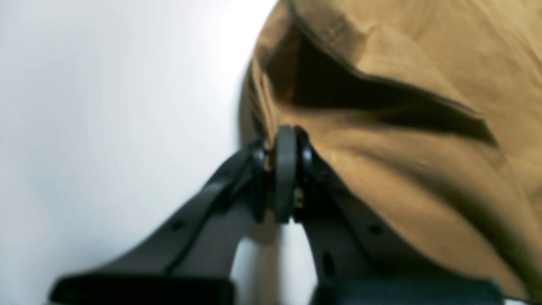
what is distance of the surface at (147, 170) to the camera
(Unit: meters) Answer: 0.109
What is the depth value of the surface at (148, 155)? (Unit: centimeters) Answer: 10.9
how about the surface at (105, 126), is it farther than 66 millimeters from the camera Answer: yes
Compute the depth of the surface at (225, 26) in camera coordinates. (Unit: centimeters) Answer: 11.8
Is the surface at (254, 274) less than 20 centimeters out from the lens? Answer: yes
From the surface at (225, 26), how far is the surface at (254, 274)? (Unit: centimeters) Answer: 13.0
